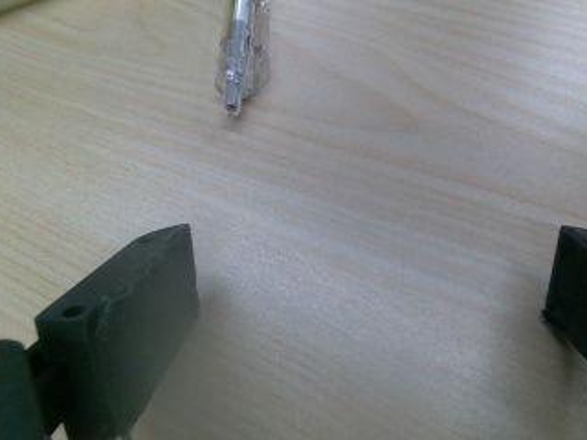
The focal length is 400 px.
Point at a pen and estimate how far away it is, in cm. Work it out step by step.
Pixel: (241, 68)
Edges: (219, 57), (266, 57)
Size in the image = 266 - 219 = 47 px
Real size ≈ 1.7 cm
Depth = focal length × real size / size in the image = 400 × 1.7 / 47 = 14.5 cm
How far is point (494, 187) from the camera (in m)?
0.118
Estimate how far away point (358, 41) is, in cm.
14.8
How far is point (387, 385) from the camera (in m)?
0.093
